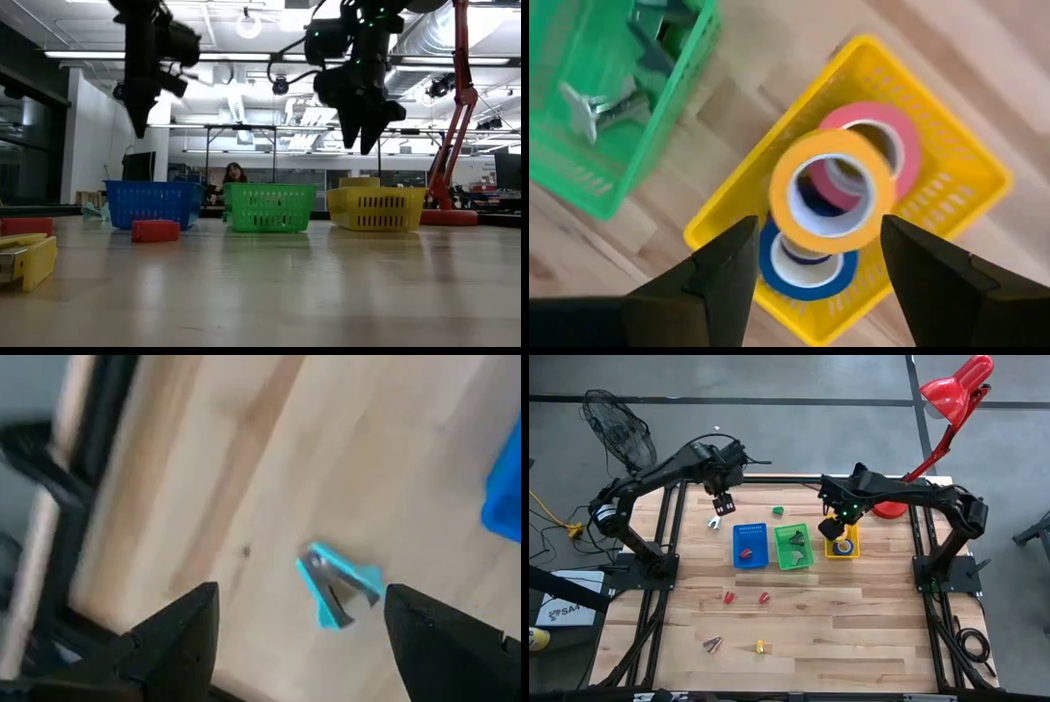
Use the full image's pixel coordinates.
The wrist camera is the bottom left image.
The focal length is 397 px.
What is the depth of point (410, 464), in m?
0.232
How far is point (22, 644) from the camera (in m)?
0.325
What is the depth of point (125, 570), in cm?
29.8
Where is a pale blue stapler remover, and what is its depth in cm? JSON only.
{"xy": [325, 582], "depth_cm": 26.4}
